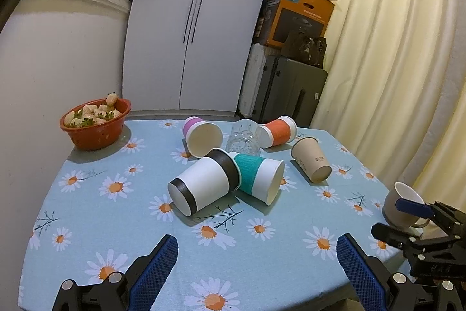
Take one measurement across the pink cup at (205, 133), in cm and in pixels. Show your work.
Real span ≈ 7.4 cm
Edges: (184, 141), (220, 129)
Span in the image = √((220 − 184)² + (141 − 129)²) = 38 px
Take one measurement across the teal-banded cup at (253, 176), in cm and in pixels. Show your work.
Real span ≈ 6.1 cm
Edges: (250, 194), (257, 156)
Span in the image = √((257 − 250)² + (194 − 156)²) = 39 px
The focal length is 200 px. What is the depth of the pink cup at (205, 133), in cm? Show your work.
Distance from the camera = focal length × real span ÷ span in the image = 200 × 7.4 ÷ 38 = 38.9 cm
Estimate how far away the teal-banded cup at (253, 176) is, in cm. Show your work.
Distance from the camera = focal length × real span ÷ span in the image = 200 × 6.1 ÷ 39 = 31.3 cm
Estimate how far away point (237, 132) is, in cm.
38.5
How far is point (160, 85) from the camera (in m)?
1.312
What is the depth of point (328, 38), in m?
1.142
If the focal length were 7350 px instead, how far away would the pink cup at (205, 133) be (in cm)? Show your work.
Distance from the camera = focal length × real span ÷ span in the image = 7350 × 7.4 ÷ 38 = 1431.3 cm
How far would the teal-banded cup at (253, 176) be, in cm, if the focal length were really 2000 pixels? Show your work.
Distance from the camera = focal length × real span ÷ span in the image = 2000 × 6.1 ÷ 39 = 312.8 cm
